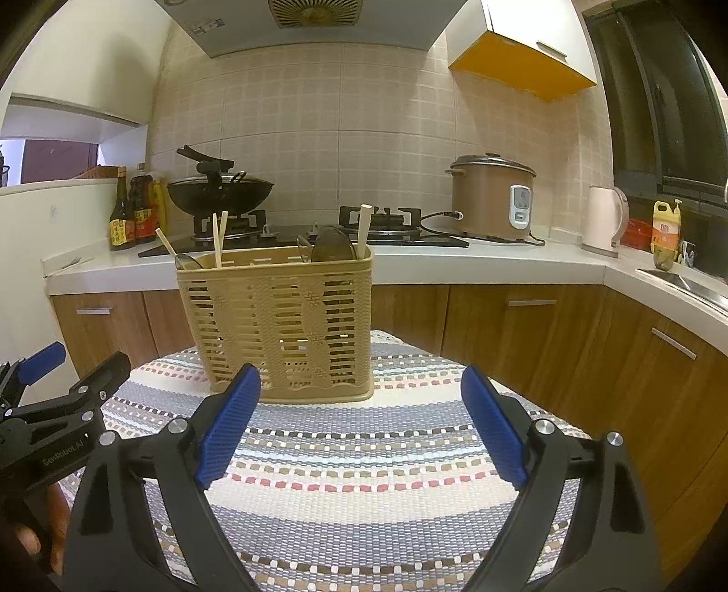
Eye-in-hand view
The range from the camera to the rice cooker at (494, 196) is 661 mm.
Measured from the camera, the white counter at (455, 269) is 450 mm away.
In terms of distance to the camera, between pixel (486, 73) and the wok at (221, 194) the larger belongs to pixel (486, 73).
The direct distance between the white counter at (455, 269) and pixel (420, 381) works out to 230 mm.
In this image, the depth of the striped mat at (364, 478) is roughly 179 mm.
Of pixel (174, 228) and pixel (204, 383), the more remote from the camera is pixel (174, 228).
